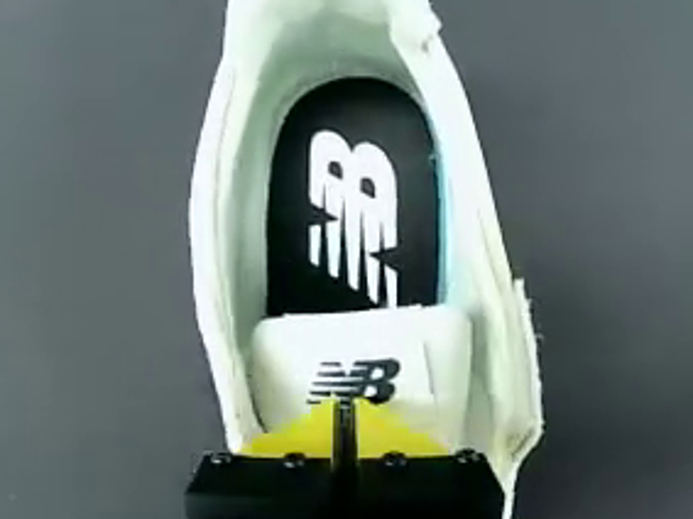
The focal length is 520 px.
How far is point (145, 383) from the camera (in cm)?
20.2
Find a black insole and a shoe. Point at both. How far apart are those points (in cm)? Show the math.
Black insole: pixel (351, 187), depth ≈ 17.0 cm
Shoe: pixel (351, 277), depth ≈ 16.7 cm
Gap in the image plane ≈ 3.0 cm
Depth gap = 17.0 − 16.7 = 0.3 cm
Total distance = √(gap in the image plane² + depth gap²) = √(3.0² + 0.3²) = 3.0 cm
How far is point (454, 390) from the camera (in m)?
0.12
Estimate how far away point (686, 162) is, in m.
0.21
